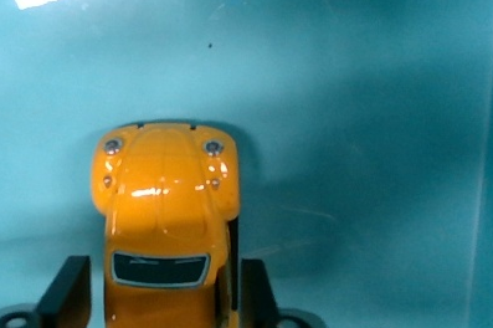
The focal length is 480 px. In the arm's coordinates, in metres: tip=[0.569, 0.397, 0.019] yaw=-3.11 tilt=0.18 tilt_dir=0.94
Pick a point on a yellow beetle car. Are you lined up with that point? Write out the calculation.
Yellow beetle car: pixel (164, 177)
Spot straight below the gripper: (164, 301)
Offset right in the picture ≈ 0.004 m
Offset up in the picture ≈ 0.049 m
Picture right, in the arm's axes = (cos(yaw), sin(yaw)) = (cos(-3.11), sin(-3.11)) = (-1.000, -0.032)
Picture up, in the arm's axes = (-sin(yaw), cos(yaw)) = (0.032, -1.000)
Move = offset right × picture right + offset up × picture up = 0.004 × (-1.000, -0.032) + 0.049 × (0.032, -1.000) = (-0.002, -0.049) m
Goal = tip + move = (0.569, 0.397) + (-0.002, -0.049) = (0.567, 0.348) m
Distance to move = √((-0.002)² + (-0.049)²) = 0.049 m
Lined up (within 0.02 m)? 0.049 ≥ 0.02, so no
